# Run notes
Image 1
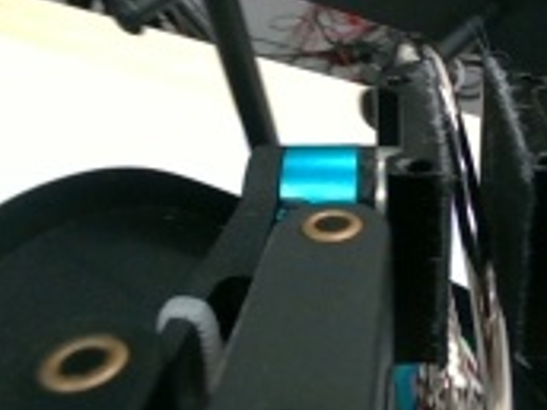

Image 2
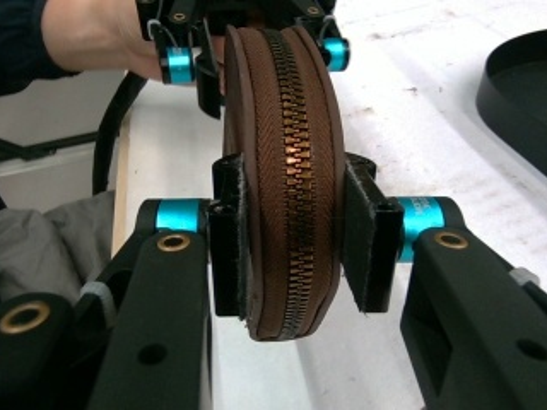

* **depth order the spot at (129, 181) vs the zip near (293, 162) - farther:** the spot at (129, 181)
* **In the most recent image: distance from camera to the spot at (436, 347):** 0.073 meters
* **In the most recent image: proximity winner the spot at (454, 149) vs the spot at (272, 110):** the spot at (272, 110)
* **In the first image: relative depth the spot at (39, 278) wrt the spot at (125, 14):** 0.213 meters
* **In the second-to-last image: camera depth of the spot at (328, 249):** 0.071 meters
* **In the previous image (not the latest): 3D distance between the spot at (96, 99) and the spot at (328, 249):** 0.416 meters
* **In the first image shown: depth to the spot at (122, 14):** 0.147 meters
